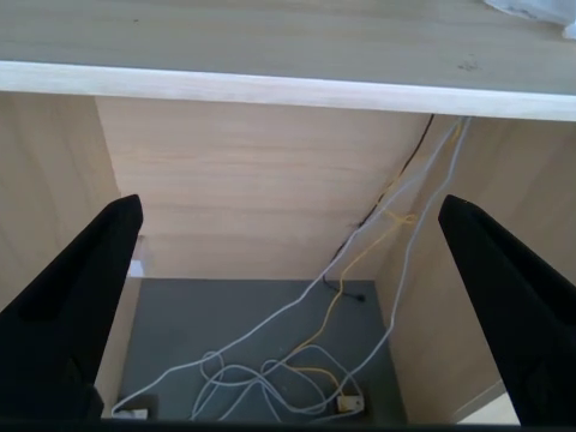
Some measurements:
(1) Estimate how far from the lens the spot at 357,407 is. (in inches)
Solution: 40.8 inches.
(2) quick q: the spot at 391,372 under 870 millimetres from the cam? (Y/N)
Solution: N.
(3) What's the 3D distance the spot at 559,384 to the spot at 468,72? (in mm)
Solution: 239 millimetres.
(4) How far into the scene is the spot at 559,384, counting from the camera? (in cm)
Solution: 8.2 centimetres.
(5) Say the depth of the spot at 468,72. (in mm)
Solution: 271 millimetres.
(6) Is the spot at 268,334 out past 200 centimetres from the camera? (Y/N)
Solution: N.
